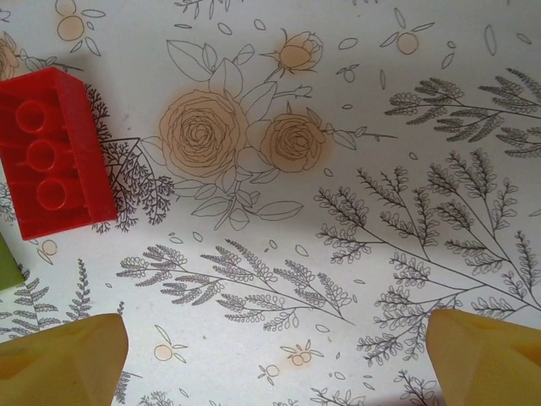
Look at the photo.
Work out how far the spot at 221,176 is from the spot at 521,100. Report lengths in inches. about 5.3 inches
please estimate depth for the spot at 149,320
Report lengths in inches. about 6.1 inches
How far is it from the spot at 327,347 over to the spot at 149,320 (inches)? about 3.3 inches
how far away is the spot at 498,217 from the camera in this shot
Report lengths in inches. about 5.7 inches
